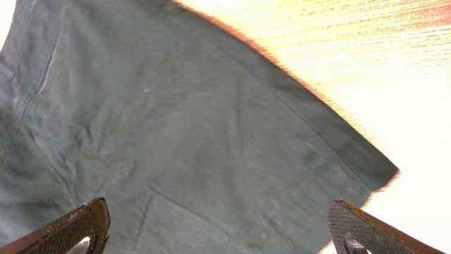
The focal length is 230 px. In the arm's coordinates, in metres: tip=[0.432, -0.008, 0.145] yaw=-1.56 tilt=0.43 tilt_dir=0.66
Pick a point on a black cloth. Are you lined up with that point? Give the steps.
Black cloth: pixel (157, 121)
Where the gripper would land: (263, 147)
Error right in the image: about -0.128 m
Error up in the image: about 0.024 m
Image right, in the arm's axes = (cos(yaw), sin(yaw)) = (cos(-1.56), sin(-1.56)) = (0.011, -1.000)
Image up, in the arm's axes = (-sin(yaw), cos(yaw)) = (1.000, 0.011)
Move = error right * image right + error up * image up = -0.128 * (0.011, -1.000) + 0.024 * (1.000, 0.011) = (0.023, 0.128) m
Target = tip + move = (0.432, -0.008) + (0.023, 0.128) = (0.455, 0.120) m
Length of the move = sqrt(0.023^2 + 0.128^2) = 0.130 m
Lined up (within 0.02 m)? 0.130 >= 0.02, so no
